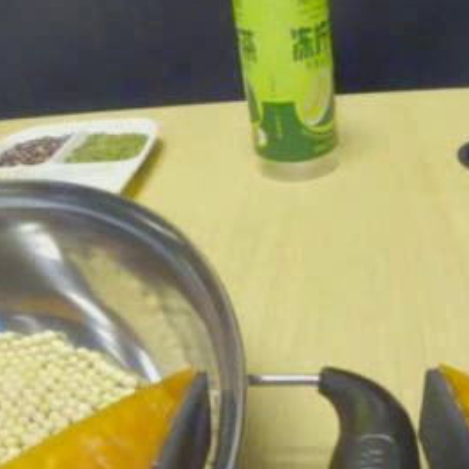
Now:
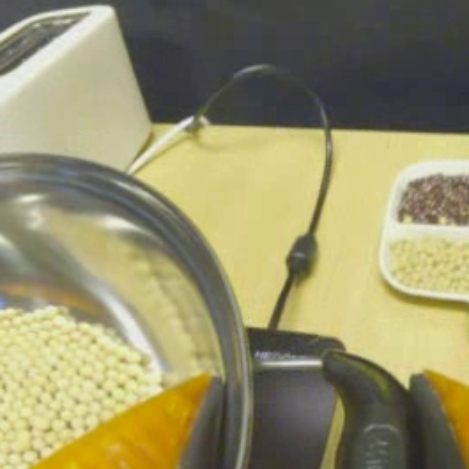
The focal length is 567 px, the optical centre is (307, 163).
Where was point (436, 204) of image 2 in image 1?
[23, 156]
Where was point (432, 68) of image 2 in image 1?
[97, 61]
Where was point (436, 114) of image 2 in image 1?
[111, 106]
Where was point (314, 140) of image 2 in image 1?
out of view
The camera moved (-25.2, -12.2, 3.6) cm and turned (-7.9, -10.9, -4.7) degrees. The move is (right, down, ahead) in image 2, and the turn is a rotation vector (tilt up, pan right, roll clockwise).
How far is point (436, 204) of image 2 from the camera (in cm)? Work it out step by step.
Same point in image 1: (23, 156)
Lens distortion: too large to triangulate
Estimated depth ≈ 43.4 cm
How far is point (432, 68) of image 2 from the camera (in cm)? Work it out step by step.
Same point in image 1: (97, 61)
Lens distortion: too large to triangulate
Estimated depth ≈ 61.3 cm
